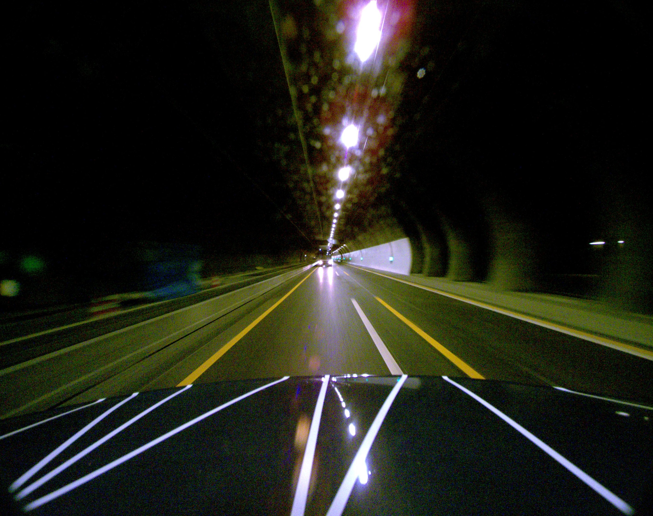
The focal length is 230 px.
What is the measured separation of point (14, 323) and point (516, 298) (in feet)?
49.5

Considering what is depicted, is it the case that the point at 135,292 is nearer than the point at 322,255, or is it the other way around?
the point at 135,292

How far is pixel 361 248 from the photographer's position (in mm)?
43022

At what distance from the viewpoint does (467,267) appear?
11675 millimetres

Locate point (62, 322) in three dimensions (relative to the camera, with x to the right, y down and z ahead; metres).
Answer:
(-7.65, 1.78, 6.61)

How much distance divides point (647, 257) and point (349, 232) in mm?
36840

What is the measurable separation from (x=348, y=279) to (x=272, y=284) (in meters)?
7.07

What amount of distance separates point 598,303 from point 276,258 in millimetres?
43679

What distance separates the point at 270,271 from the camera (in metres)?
30.2

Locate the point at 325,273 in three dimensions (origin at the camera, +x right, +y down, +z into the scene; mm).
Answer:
(-261, 1363, 24006)

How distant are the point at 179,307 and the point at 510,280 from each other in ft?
39.2

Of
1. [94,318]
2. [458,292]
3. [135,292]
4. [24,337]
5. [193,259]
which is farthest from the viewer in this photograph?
[193,259]

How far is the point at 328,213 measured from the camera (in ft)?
106

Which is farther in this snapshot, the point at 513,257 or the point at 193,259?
the point at 193,259

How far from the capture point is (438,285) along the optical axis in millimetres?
12250

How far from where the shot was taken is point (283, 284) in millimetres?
14672

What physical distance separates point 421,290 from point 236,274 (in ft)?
63.4

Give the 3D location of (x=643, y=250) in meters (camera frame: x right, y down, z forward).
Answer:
(6.61, -0.21, 4.80)

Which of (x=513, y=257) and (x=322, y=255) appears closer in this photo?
(x=513, y=257)

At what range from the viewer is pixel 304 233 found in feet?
178

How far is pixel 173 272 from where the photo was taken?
9.72 m

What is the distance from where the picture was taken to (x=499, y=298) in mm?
8172

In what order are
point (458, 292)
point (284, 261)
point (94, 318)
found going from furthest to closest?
1. point (284, 261)
2. point (458, 292)
3. point (94, 318)
